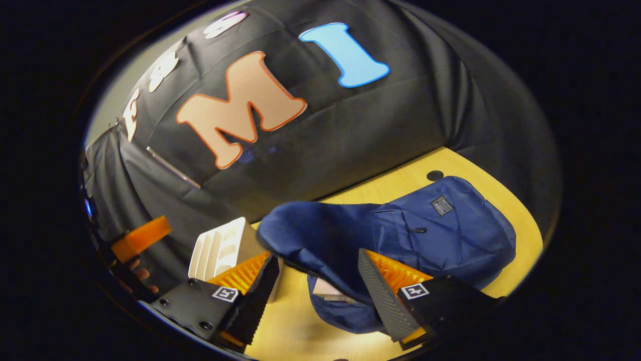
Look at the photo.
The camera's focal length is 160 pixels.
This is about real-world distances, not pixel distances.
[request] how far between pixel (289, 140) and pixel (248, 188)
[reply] ~257 millimeters
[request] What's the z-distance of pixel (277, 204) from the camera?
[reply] ~606 millimeters
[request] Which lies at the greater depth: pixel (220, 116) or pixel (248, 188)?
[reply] pixel (248, 188)
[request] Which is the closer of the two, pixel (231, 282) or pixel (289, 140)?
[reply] pixel (231, 282)
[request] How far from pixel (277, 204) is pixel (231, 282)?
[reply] ~546 millimeters
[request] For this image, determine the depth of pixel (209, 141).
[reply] ~419 millimeters
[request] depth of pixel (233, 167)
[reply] ~488 millimeters
